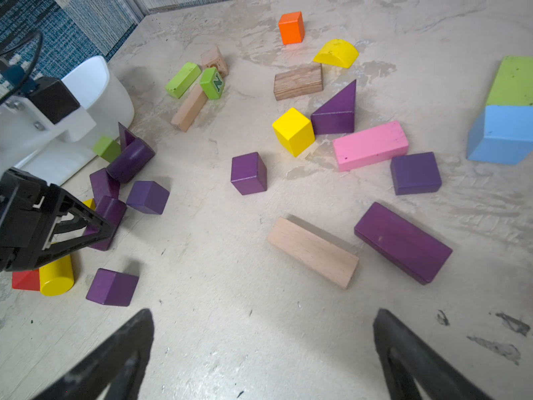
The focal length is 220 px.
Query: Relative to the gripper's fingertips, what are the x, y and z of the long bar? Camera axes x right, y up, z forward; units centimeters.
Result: [10.3, 2.0, 7.3]
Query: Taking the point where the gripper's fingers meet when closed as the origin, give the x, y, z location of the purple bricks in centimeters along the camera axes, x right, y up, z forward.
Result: [-1.6, 7.3, 12.8]
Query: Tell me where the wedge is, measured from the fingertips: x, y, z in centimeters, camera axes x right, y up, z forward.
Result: [7.0, 13.0, 12.5]
